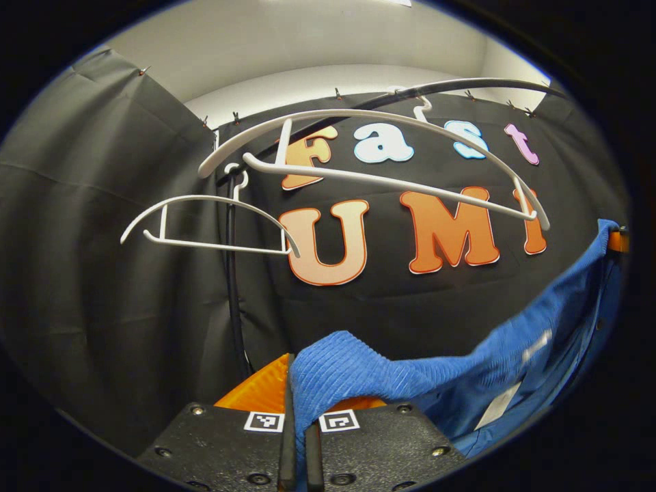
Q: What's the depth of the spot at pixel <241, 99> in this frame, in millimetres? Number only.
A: 1195
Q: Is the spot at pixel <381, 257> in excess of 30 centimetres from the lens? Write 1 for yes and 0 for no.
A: 1
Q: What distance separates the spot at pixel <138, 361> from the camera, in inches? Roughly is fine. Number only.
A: 13
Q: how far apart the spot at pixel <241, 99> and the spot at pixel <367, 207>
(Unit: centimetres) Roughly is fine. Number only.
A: 141
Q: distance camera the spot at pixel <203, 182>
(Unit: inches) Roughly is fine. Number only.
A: 31
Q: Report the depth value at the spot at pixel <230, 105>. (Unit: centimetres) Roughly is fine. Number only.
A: 120
